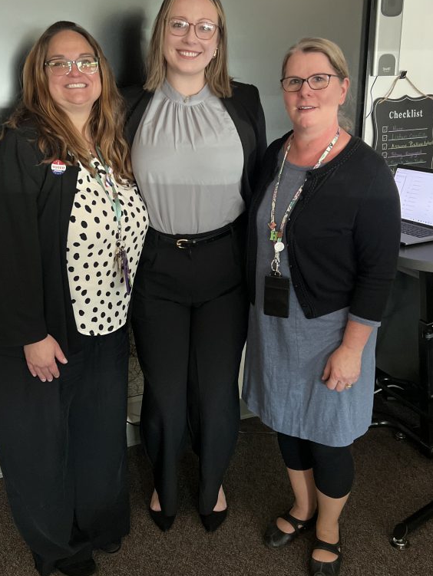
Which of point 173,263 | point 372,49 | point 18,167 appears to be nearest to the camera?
point 18,167

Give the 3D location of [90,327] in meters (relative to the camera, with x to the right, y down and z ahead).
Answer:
(-0.35, 0.11, 1.52)

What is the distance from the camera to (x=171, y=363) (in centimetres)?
171

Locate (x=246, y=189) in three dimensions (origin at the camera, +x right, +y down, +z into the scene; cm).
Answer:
(9, -31, 167)

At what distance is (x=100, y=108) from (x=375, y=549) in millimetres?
1680

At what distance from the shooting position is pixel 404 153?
2.45 metres

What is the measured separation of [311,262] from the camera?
1472 mm

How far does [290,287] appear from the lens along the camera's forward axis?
152 cm

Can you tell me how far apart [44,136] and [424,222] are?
1435 mm

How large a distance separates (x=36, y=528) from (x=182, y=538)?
1.74 ft

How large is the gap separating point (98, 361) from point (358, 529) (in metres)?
1.12

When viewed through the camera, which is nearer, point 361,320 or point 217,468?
point 361,320

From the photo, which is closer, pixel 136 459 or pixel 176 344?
pixel 176 344

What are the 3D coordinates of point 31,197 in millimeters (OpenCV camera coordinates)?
(-458, -224, 1315)

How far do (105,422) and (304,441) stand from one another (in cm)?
64

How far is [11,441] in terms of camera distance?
1545 mm

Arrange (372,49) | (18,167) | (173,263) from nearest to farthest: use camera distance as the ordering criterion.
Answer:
(18,167) → (173,263) → (372,49)

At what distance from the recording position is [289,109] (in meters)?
1.45

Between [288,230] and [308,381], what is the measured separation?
0.45 metres

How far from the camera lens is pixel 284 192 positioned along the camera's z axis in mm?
1500

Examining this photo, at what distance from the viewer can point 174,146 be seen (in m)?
1.52

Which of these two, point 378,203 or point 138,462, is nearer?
point 378,203

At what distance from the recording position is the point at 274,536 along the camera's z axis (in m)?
1.91
